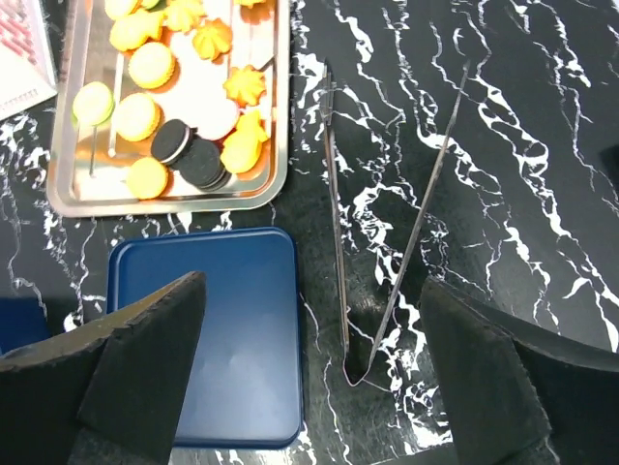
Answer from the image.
1. Scanning the photo bottom row first and moving up, which gets encountered earlier, the black cookie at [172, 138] or the blue lid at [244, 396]?
The blue lid
2. Sorting the image centre and the metal tray at [91, 160] by x descending, which comes first, the object or the centre?
The centre
3. From the viewpoint of someone looking back toward the camera, is the metal tray at [91, 160] on their right or left?
Right
